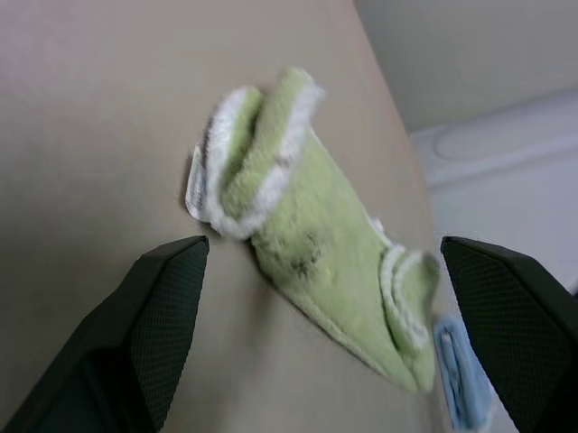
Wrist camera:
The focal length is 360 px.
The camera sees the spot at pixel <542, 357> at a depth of 6.5 cm.
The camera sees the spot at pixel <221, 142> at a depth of 12.9 cm.
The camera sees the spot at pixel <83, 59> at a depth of 10.0 cm.
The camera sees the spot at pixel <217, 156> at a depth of 12.7 cm.
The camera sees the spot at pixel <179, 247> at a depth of 8.4 cm.
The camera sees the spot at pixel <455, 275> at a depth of 9.9 cm.
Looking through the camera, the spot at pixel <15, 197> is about 7.9 cm away.
